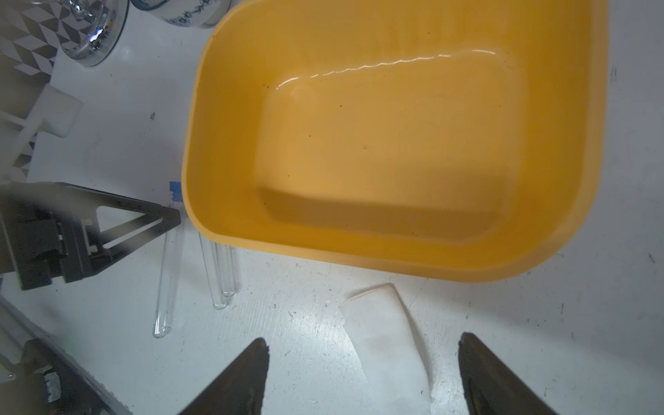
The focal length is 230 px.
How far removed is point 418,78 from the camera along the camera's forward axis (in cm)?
17.9

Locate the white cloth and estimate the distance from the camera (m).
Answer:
(384,337), 0.173 m

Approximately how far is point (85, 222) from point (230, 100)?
0.156 m

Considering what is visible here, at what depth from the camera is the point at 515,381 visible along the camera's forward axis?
6.4cm

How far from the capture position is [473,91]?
0.165 m

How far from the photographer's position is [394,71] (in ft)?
0.610

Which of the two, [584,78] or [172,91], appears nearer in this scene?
[584,78]

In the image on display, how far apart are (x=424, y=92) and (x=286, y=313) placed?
0.205 m

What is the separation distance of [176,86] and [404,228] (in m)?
0.330

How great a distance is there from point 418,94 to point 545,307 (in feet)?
0.524

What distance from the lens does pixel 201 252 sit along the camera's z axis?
25.1 cm

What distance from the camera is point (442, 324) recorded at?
0.532ft

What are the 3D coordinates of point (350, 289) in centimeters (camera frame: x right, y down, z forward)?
(0.3, 5.5, 18.8)

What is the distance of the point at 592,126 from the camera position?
0.096 meters

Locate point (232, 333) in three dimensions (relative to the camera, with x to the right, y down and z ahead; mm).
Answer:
(-112, 107, 226)

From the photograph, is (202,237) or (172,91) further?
(172,91)

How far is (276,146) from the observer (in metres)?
0.224
